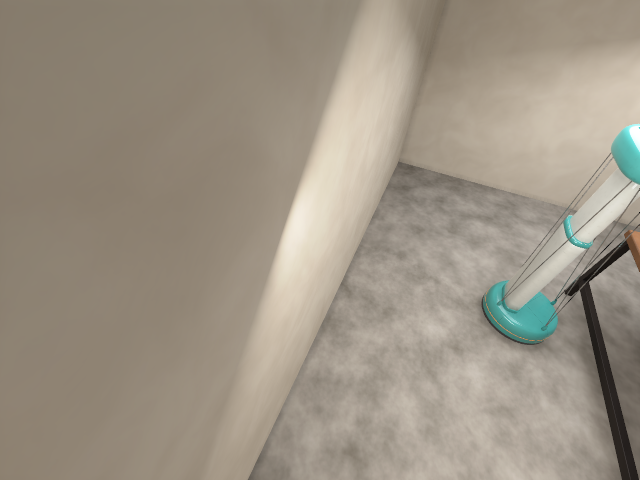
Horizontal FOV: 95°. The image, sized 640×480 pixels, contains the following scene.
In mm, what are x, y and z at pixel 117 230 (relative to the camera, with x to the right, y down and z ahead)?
(-256, -12, 372)

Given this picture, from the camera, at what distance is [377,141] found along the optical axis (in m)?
1.98

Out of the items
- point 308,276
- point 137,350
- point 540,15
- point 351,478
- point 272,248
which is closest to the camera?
point 137,350

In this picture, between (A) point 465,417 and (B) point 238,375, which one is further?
(A) point 465,417

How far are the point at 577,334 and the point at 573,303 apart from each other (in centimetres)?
34.4

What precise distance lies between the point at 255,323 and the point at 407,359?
172.0 centimetres

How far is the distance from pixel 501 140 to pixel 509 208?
830mm

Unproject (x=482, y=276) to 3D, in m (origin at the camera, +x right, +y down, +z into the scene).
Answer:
(1.593, 0.358, 2.888)

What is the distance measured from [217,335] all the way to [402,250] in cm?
258.1

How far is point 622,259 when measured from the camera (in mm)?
3167

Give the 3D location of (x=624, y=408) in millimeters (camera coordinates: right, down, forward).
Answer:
(2204, 1220, 2132)

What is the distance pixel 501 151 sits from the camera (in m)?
3.61

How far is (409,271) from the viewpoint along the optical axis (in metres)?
2.87

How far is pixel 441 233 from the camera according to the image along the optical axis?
327.0cm

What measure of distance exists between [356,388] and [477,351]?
3.423 ft

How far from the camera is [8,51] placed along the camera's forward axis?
230 millimetres

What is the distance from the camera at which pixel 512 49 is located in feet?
9.70

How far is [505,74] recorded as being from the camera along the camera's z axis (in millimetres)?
3107

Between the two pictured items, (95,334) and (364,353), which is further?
(364,353)

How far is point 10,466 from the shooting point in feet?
1.13

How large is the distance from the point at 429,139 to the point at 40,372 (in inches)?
165.43

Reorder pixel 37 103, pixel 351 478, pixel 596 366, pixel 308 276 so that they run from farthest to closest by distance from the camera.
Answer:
pixel 596 366
pixel 351 478
pixel 308 276
pixel 37 103

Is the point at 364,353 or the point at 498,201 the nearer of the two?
the point at 364,353
